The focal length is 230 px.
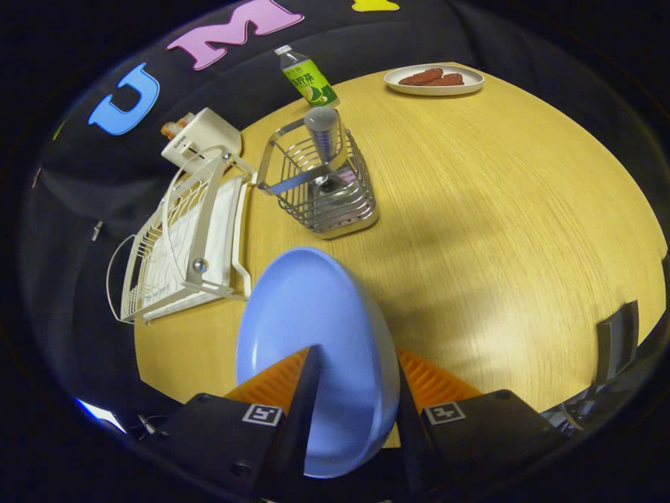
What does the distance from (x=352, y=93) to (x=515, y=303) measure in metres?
0.504

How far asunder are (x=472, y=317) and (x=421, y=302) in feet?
0.136

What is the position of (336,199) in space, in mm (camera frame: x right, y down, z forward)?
(1, -45, 170)

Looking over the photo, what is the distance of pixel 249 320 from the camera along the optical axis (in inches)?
7.84

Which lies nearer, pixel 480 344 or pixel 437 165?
pixel 480 344

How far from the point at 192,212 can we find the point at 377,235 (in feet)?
1.303

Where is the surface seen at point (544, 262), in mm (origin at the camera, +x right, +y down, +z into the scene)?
(162, 8, 123)

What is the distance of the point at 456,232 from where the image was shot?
169 mm

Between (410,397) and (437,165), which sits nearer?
(410,397)

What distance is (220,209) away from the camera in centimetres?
34.4

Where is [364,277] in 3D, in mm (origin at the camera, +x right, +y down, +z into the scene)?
(25, 25, 190)

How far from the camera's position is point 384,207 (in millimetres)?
211

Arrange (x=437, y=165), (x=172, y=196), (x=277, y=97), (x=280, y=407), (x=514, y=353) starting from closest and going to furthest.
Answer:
(x=280, y=407) → (x=514, y=353) → (x=437, y=165) → (x=172, y=196) → (x=277, y=97)

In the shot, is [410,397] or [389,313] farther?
[389,313]

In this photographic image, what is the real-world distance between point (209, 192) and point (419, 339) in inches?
10.92

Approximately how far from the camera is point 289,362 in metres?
0.120

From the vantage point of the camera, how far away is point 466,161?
0.635 ft

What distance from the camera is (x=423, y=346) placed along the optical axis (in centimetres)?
14.3

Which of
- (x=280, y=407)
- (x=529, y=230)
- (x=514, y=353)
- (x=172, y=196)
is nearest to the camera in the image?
(x=280, y=407)

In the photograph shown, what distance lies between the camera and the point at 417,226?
0.188m

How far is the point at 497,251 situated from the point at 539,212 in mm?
68

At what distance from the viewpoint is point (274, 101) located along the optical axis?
52.5 centimetres

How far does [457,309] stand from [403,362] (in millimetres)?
64
